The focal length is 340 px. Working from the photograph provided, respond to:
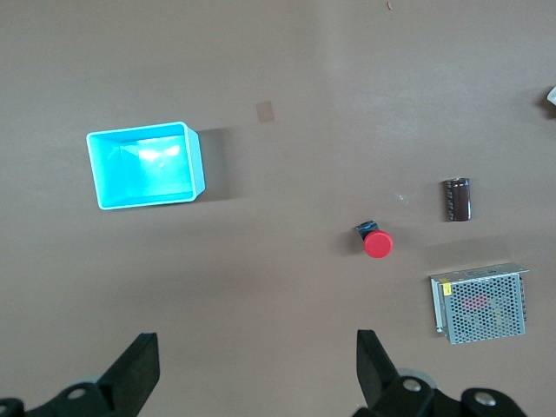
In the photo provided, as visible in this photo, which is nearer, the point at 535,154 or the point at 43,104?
the point at 535,154

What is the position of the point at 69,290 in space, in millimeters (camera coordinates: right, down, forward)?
(-368, 136, 580)

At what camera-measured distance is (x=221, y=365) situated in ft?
1.907

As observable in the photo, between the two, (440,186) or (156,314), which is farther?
(156,314)

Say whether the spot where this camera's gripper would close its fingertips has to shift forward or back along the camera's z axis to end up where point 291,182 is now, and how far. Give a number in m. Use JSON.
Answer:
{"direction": "forward", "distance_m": 0.360}

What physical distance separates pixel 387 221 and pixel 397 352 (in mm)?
222

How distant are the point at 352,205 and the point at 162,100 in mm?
336

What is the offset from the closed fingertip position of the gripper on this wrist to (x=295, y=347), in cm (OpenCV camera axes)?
(3.6, 16.7, 40.2)

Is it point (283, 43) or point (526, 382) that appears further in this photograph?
point (526, 382)

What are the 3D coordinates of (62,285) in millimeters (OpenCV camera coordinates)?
(-378, 127, 580)

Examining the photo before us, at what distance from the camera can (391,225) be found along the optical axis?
523mm

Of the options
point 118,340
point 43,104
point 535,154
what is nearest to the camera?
point 535,154

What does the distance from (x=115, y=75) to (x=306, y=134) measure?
309 mm

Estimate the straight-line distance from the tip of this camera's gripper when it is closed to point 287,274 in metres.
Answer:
0.386

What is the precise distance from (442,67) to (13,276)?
77.9cm

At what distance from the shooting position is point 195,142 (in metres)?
0.504

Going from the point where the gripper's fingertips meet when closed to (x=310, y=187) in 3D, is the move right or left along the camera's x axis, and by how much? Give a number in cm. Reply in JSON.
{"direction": "right", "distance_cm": 5.7}

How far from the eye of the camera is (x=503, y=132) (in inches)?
19.32

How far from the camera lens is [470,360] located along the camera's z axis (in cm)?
54.7

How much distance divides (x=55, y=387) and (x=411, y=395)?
0.734 m

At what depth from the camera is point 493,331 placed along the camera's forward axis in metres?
0.502

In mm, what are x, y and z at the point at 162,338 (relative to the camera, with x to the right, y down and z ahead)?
(-204, 219, 581)

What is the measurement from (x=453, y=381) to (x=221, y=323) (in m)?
0.399

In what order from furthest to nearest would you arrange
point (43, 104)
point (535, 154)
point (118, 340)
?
point (118, 340), point (43, 104), point (535, 154)

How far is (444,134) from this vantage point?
0.497 meters

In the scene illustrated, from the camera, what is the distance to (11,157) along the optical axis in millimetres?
551

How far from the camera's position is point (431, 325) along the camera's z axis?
543 mm
